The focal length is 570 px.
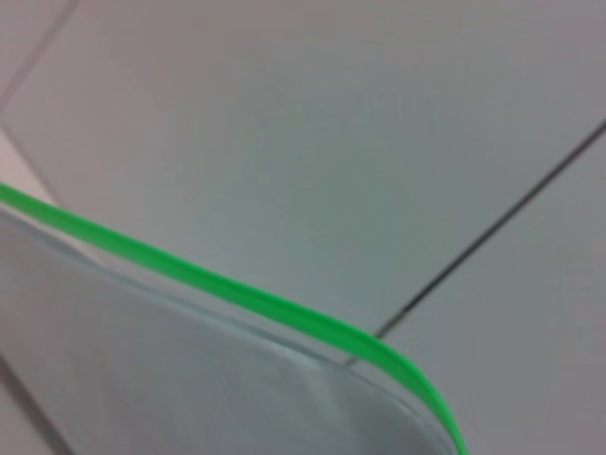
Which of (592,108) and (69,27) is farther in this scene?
(69,27)

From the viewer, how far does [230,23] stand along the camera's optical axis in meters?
0.42

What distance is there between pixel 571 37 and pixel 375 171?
13.3 cm

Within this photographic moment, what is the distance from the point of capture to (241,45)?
0.42 metres

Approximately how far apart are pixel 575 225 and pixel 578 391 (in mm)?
89

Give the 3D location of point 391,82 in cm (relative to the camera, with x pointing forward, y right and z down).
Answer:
(36.9, 5.3, -9.4)

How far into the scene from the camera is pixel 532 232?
0.33m

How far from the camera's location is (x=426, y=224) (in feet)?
1.17

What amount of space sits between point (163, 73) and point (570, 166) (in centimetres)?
29.6

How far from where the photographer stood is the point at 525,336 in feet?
1.06

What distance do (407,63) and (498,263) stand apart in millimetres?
138

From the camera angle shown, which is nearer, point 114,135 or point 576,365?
point 576,365

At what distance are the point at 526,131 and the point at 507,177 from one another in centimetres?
2.8

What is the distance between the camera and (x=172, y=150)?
0.43 m

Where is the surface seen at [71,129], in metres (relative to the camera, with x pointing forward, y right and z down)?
(0.472, -0.194, -0.081)

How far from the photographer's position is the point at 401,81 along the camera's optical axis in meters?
0.37

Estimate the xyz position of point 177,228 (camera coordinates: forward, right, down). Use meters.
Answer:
(0.425, -0.098, 0.000)

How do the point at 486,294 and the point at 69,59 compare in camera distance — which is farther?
the point at 69,59

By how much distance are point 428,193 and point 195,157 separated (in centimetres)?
17.5

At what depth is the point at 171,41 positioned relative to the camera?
0.44 metres

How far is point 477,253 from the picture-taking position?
0.34 meters
